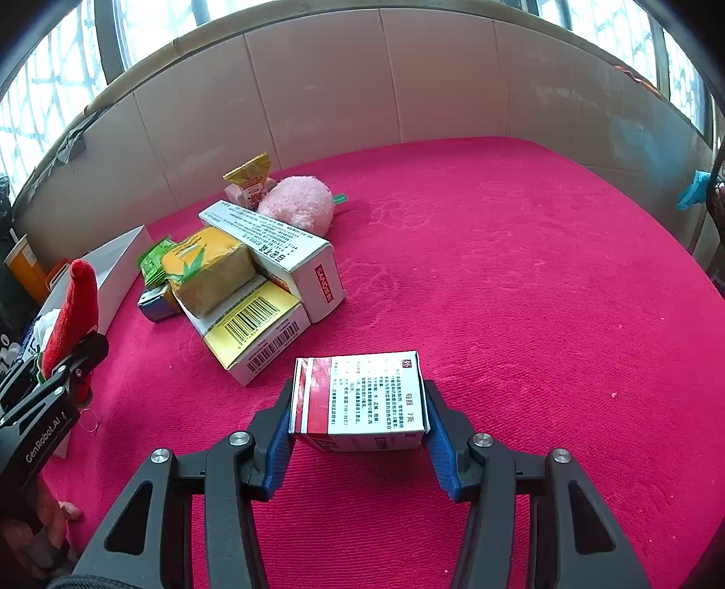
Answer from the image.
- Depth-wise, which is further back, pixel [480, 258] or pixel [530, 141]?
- pixel [530, 141]
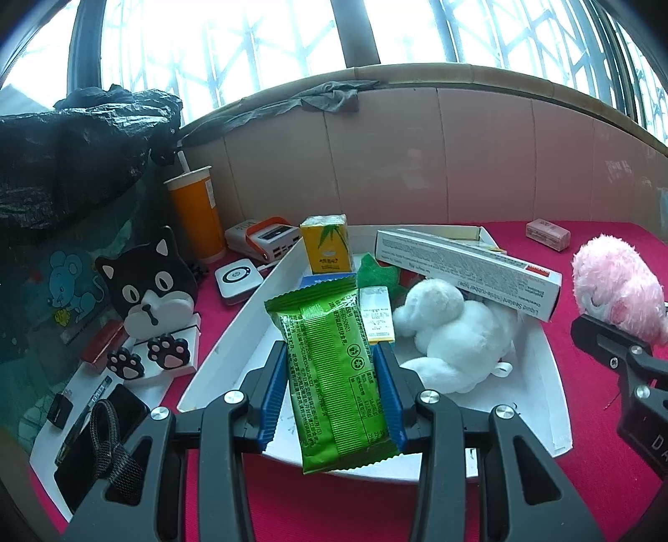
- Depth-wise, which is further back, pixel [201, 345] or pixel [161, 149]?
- pixel [161, 149]
